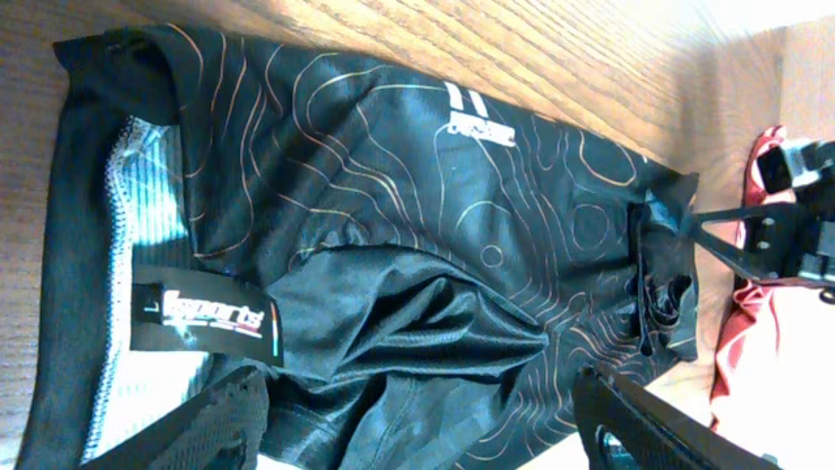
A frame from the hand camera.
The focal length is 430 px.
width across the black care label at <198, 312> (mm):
25
